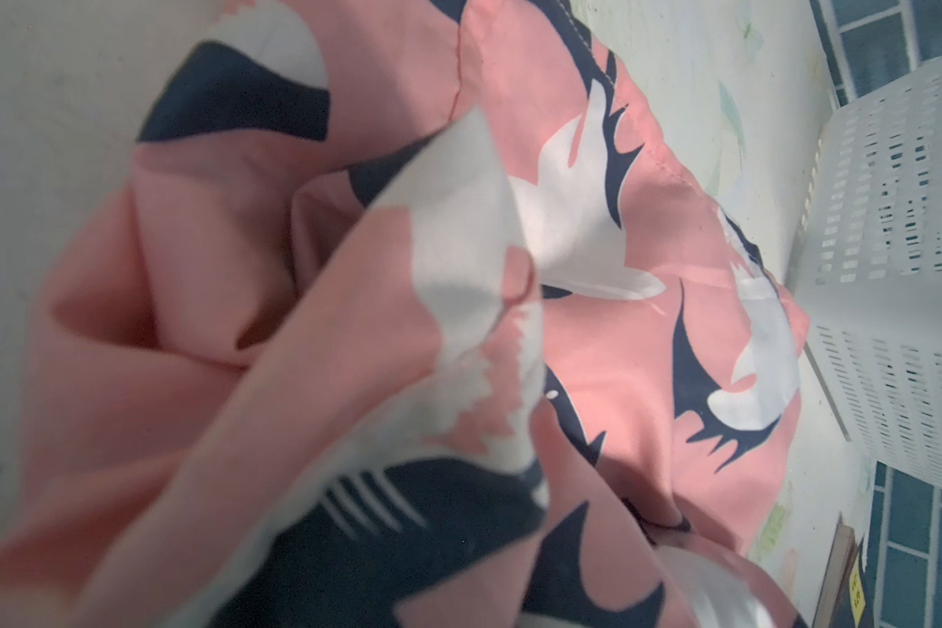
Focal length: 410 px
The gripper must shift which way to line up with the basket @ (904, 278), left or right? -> right
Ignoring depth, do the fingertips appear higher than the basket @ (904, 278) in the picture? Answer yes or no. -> No
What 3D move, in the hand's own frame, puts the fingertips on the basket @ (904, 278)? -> Right 29.4 cm, down 2.3 cm and forward 16.0 cm
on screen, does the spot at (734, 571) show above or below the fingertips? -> Below
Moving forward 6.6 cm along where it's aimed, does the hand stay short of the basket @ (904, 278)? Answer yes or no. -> Yes
